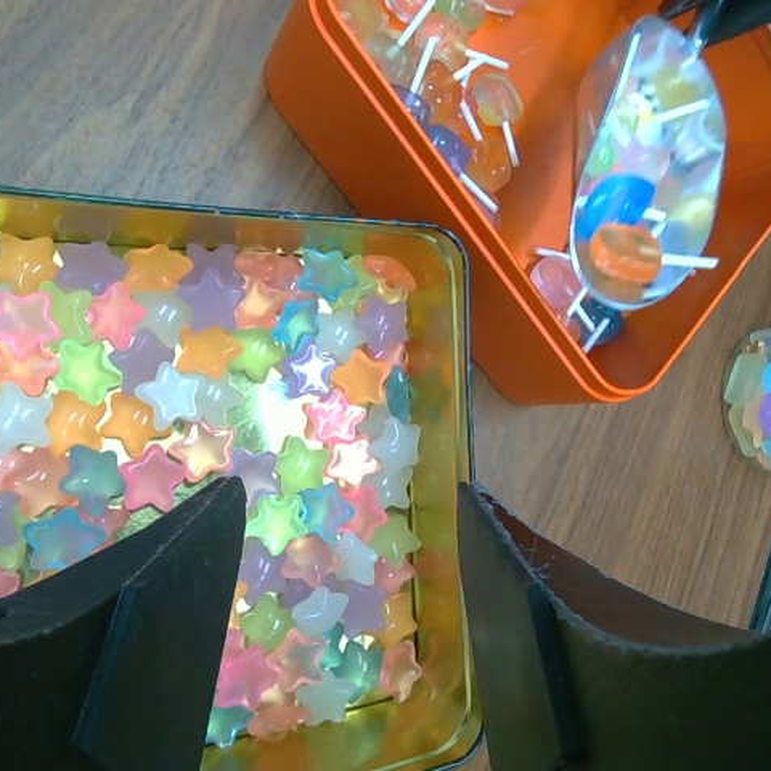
Please report the left/right offset of the orange tray at pixel column 326, row 87 from the gripper. I need it in inches.
=> left 0.4 in
Question for the scene: gripper goes 3 in ahead in its facing direction — is the orange tray at pixel column 326, row 87 still beyond it?
=> yes
How far into the scene is the gold tin at pixel column 426, row 731, counting from the camera (inches)?
=> 8.4 in
hmm, the gold tin at pixel column 426, row 731... left of my hand or right?
=> right
